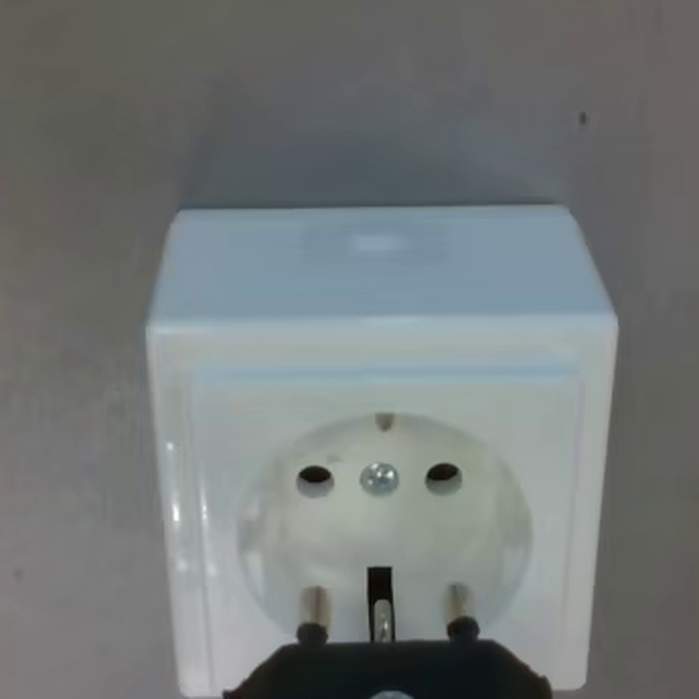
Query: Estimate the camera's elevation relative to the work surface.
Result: 19.2 cm
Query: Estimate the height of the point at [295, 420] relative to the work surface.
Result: 5.1 cm
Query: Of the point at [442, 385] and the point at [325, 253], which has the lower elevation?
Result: the point at [325, 253]
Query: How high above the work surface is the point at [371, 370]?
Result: 4.9 cm
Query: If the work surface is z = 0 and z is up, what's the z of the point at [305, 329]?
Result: 4.7 cm
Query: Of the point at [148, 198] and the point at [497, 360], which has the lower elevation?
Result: the point at [148, 198]
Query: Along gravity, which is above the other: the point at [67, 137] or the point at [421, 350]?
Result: the point at [421, 350]
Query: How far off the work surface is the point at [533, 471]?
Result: 4.9 cm
